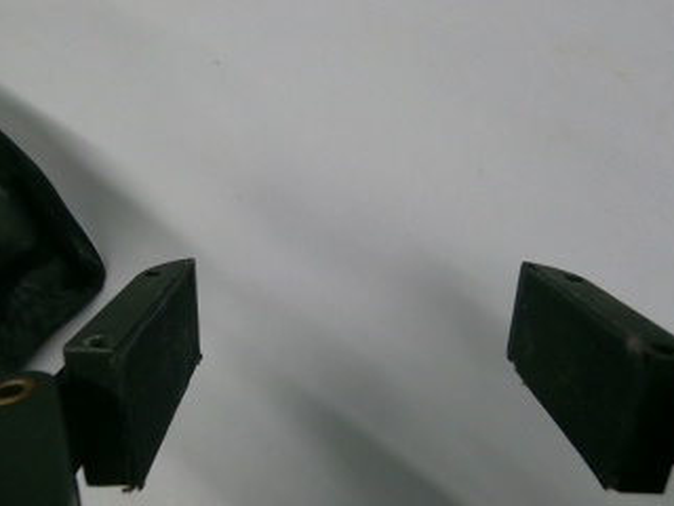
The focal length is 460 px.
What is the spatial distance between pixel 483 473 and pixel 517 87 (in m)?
0.15

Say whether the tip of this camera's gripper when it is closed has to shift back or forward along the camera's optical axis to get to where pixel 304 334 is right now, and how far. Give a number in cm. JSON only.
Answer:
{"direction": "forward", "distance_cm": 3.2}

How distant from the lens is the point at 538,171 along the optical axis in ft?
0.57

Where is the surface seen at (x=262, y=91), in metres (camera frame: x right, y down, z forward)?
(-0.032, -0.068, 0.191)

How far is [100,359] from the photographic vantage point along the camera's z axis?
60 mm

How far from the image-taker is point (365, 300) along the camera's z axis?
0.491 feet

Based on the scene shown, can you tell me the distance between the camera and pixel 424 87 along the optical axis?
0.628ft

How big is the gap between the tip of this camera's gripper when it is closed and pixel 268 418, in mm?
52

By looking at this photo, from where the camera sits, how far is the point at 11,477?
45 millimetres

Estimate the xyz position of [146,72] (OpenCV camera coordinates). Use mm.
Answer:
(-84, -80, 196)

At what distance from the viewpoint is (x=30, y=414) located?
0.177ft

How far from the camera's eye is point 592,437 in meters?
0.08

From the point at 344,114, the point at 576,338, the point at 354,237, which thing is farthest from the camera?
the point at 344,114

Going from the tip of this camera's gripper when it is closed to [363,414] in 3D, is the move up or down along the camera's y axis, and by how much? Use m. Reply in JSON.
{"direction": "down", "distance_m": 0.040}

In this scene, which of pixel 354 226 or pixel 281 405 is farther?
pixel 354 226

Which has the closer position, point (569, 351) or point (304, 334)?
point (569, 351)

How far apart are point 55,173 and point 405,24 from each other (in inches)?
6.43

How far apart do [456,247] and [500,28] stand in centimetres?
11.4

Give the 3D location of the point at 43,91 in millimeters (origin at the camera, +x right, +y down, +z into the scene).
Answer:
(-129, -71, 193)

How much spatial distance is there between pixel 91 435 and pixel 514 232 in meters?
0.14

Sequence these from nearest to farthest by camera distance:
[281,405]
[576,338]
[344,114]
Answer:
[576,338] → [281,405] → [344,114]

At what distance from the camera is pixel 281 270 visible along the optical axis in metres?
0.15

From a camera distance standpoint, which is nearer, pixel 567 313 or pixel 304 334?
pixel 567 313

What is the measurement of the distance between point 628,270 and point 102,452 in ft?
0.53

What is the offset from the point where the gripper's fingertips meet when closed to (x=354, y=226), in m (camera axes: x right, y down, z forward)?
(0.004, -0.016, 0.049)

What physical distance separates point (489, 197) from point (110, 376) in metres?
0.14

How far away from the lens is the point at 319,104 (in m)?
0.19
